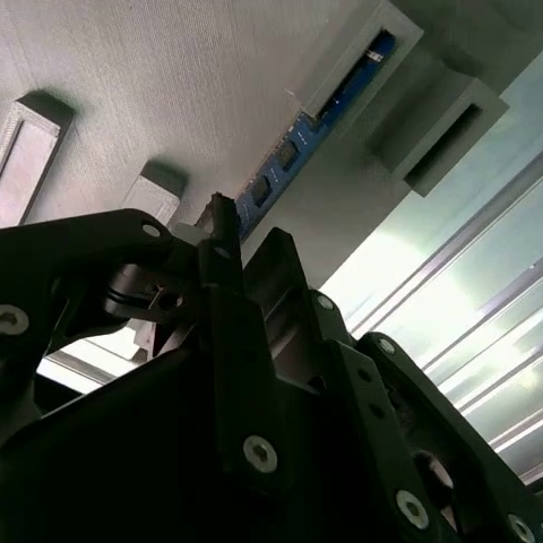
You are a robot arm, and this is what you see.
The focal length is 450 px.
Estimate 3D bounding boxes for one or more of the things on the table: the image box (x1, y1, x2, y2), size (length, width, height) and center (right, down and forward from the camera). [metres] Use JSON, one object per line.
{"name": "gray plastic slot holder", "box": [376, 70, 508, 196], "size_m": [0.034, 0.016, 0.027], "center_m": [0.052, -0.048, 0.154]}

